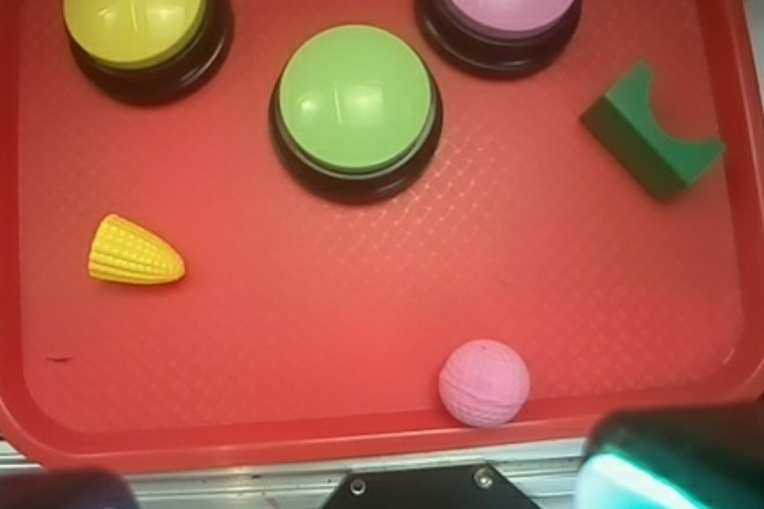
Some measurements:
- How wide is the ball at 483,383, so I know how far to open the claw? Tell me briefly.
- The width of the ball at 483,383 is 1.8 in.
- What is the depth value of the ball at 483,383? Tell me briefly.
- The ball at 483,383 appears at a camera distance of 11.2 in.
